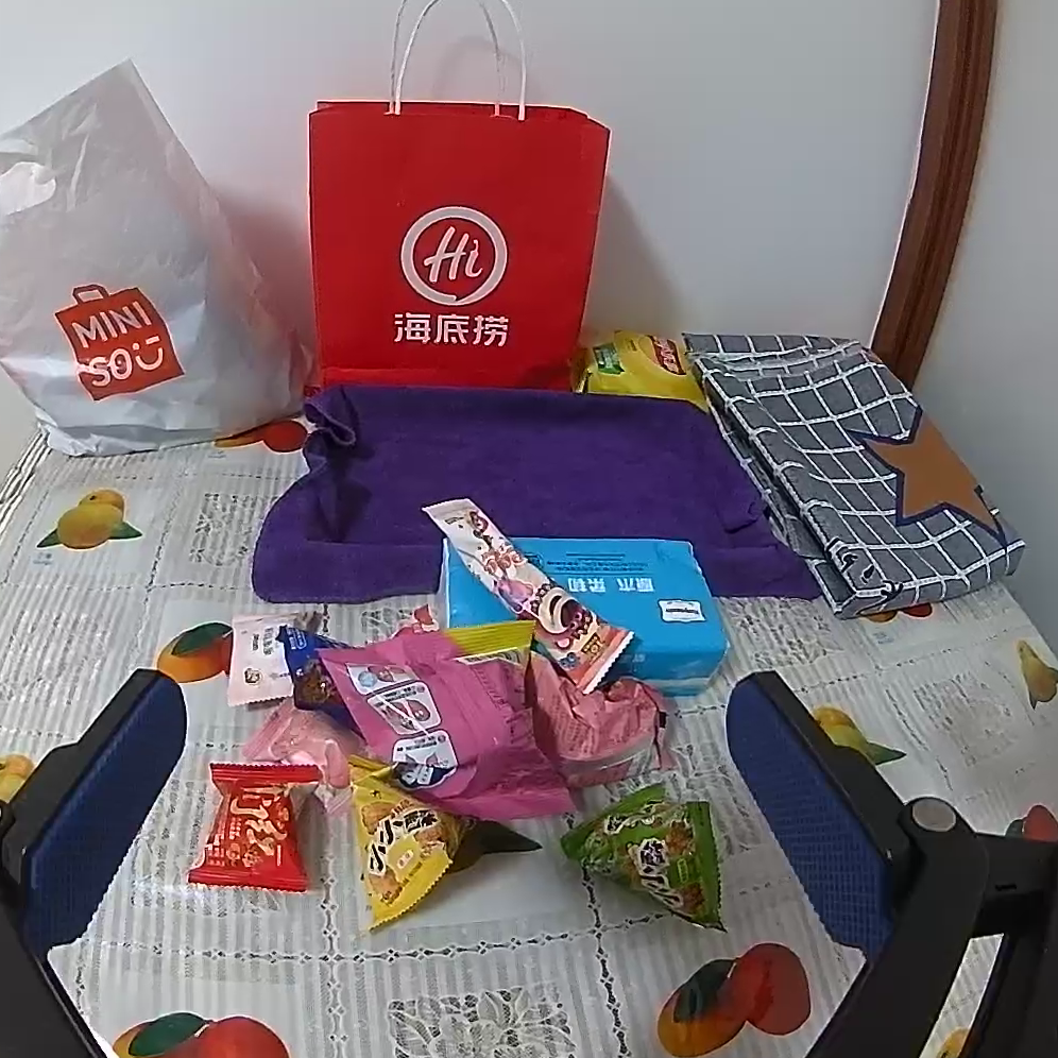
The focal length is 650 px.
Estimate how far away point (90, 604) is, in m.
0.39
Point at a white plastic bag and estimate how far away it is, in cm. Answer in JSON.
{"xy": [117, 296], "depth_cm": 42.8}
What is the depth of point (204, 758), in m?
0.31
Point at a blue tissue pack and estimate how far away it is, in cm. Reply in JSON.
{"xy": [648, 589], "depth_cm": 35.4}
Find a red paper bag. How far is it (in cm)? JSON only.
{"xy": [454, 220], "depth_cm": 47.8}
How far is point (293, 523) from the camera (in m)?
0.41
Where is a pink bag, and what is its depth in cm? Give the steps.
Location: (454, 723)
Endpoints: (378, 758), (521, 699)
Apparent size = √((521 − 378)² + (758 − 699)²) = 155 px
True size ≈ 6.5 cm
Depth = focal length × true size / apparent size = 650 × 6.5 / 155 = 27.3 cm
